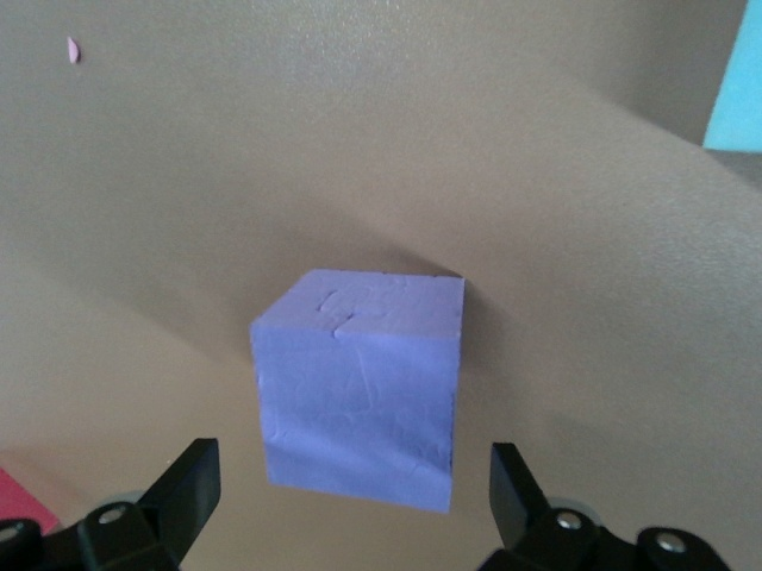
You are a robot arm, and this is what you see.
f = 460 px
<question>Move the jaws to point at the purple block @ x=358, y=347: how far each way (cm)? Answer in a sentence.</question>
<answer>Move 0.3 centimeters to the right and 4.8 centimeters up.</answer>
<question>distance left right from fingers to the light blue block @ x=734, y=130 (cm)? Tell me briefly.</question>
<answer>11.3 centimeters to the right.</answer>
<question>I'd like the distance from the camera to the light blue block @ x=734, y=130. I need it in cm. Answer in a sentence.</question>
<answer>The camera is 13.4 centimeters from the light blue block @ x=734, y=130.</answer>
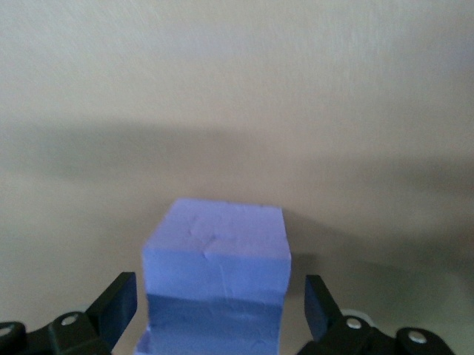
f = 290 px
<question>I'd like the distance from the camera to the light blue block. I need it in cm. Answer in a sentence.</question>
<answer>The camera is 12.0 centimeters from the light blue block.</answer>
